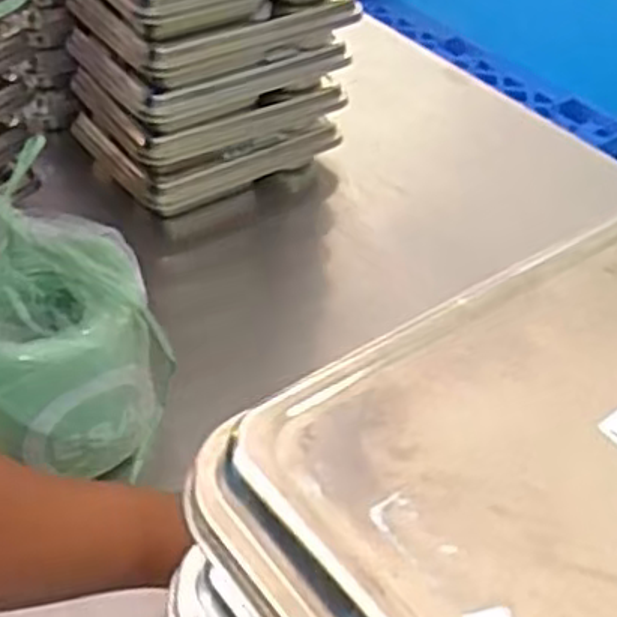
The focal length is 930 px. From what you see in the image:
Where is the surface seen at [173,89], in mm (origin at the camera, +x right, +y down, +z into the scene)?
(-145, -235, 973)

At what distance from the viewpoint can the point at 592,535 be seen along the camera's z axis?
0.24 m

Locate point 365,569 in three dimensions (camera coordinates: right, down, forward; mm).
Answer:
(13, 60, 227)

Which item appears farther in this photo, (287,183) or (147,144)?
(287,183)

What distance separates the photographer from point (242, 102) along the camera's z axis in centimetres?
104.8

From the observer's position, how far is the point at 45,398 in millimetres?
719

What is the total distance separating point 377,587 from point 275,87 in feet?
2.94

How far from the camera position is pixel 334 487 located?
0.24 metres

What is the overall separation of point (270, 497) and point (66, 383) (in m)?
0.51

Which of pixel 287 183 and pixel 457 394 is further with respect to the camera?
pixel 287 183

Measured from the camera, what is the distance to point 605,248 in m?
0.33

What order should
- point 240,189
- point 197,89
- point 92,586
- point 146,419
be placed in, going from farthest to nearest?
point 240,189 → point 197,89 → point 146,419 → point 92,586

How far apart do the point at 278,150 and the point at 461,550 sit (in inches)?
36.51

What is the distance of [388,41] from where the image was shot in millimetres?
1371

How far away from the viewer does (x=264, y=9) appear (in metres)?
0.98

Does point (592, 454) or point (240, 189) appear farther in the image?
point (240, 189)

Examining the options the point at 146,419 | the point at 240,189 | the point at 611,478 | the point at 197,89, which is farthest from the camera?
the point at 240,189

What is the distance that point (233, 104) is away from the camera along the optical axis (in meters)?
1.04

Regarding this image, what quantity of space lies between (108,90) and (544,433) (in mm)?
921

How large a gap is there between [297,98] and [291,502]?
2.969 ft

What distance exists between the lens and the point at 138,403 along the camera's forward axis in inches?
31.34

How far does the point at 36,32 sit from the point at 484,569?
1.05 m

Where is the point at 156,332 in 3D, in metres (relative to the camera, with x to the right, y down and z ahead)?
(-0.128, 0.020, 0.784)
